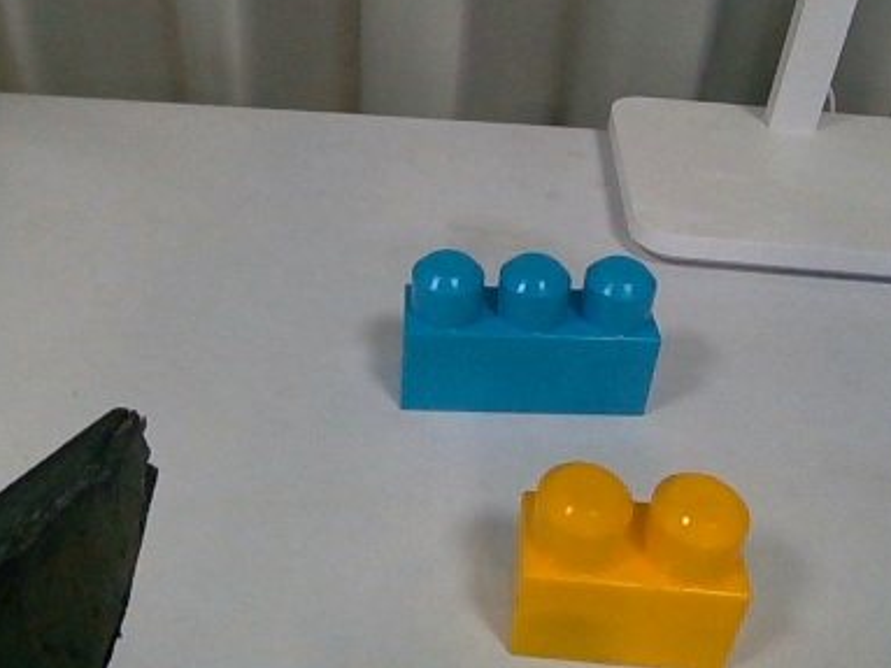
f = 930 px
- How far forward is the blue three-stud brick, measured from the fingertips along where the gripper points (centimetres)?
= 20.2
